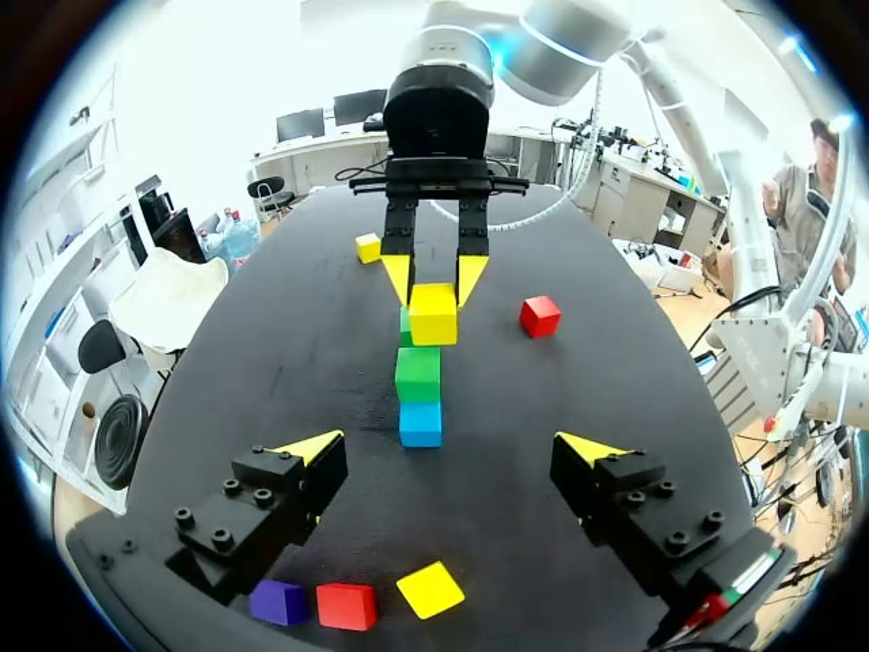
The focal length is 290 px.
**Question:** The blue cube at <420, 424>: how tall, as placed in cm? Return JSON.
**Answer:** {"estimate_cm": 3.1}

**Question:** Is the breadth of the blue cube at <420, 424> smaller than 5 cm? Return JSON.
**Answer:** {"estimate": true}

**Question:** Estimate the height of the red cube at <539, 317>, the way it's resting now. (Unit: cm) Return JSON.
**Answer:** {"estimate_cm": 3.1}

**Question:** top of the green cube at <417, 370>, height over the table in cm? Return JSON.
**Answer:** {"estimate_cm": 5.8}

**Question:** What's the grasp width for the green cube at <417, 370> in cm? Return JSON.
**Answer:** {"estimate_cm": 3.0}

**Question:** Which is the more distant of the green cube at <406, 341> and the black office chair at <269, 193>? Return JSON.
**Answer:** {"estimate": "black office chair"}

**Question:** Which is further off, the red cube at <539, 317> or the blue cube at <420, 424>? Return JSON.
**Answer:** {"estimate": "red cube"}

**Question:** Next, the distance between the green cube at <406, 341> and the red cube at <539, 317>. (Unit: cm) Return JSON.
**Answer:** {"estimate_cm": 13.8}

